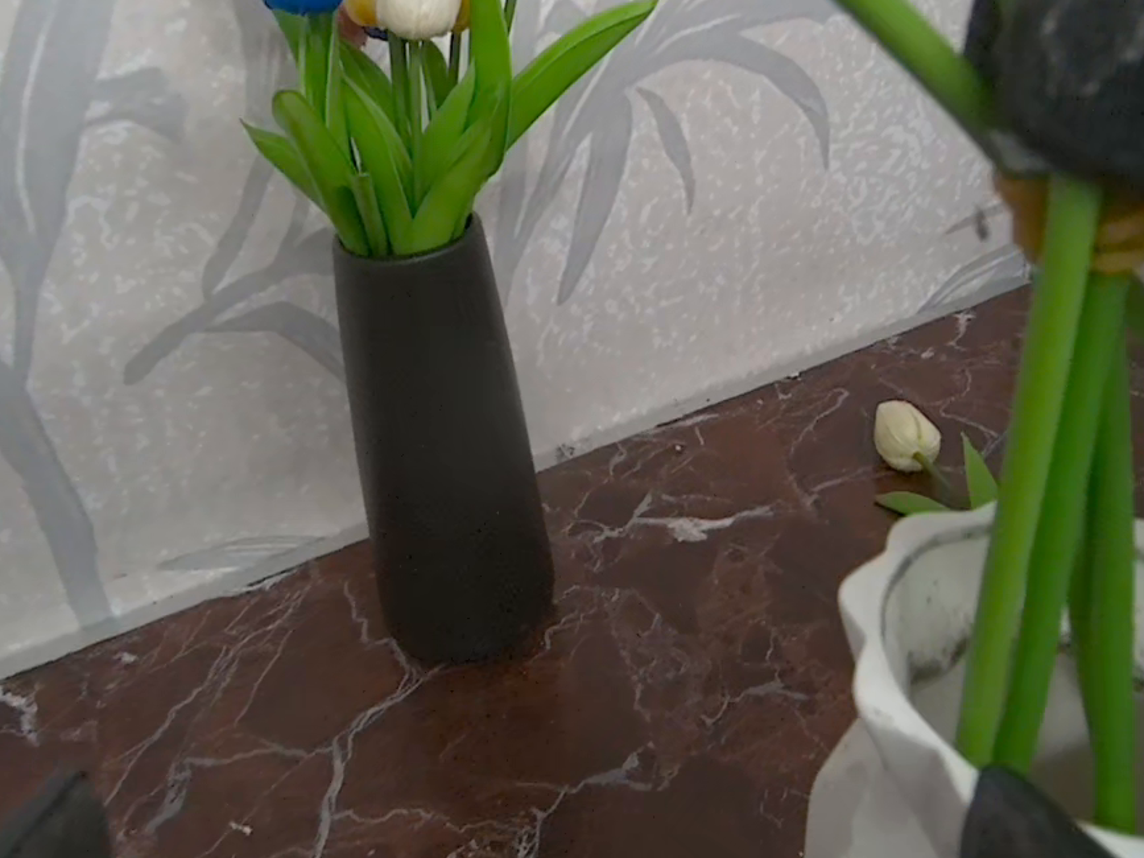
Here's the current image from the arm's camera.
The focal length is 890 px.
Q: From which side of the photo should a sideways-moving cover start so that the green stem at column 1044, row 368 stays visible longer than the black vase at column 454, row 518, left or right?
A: left
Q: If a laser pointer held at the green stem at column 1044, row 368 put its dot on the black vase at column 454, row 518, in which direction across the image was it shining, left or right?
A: left
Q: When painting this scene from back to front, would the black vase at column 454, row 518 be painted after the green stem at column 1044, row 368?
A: no
